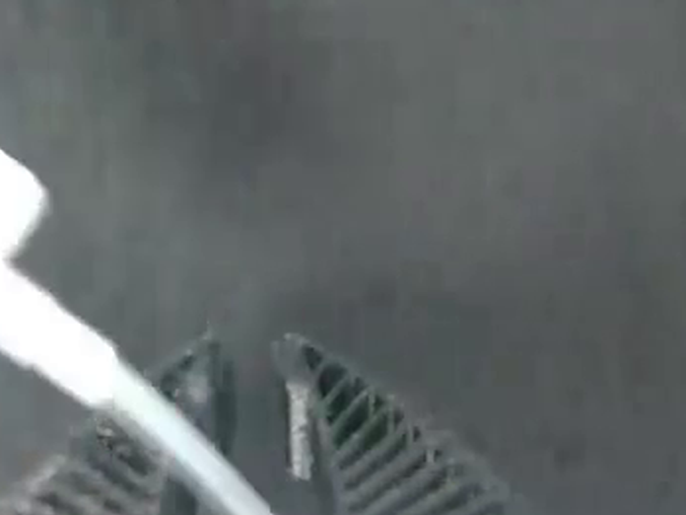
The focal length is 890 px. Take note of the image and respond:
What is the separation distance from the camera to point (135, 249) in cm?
14.1

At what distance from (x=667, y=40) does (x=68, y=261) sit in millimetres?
105

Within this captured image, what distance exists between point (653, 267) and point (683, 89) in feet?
0.099

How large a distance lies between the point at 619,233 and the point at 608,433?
3.4cm

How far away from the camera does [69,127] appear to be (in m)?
0.138

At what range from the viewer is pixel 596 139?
15.0 cm

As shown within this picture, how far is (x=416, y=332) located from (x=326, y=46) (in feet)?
0.161

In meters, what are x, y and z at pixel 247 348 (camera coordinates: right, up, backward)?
(-0.016, -0.015, -0.145)

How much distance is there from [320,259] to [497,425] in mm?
41

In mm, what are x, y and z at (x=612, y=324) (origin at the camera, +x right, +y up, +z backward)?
(46, -11, -153)

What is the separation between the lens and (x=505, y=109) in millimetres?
147

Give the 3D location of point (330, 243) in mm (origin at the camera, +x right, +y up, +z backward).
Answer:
(-2, 2, -146)

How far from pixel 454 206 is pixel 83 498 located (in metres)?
0.078

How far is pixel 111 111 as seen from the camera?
139 millimetres

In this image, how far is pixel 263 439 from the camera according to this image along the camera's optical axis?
0.146m

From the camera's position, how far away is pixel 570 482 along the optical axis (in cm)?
15.4

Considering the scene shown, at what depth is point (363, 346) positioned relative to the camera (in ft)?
0.485

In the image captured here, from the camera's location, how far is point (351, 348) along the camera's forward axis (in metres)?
0.148
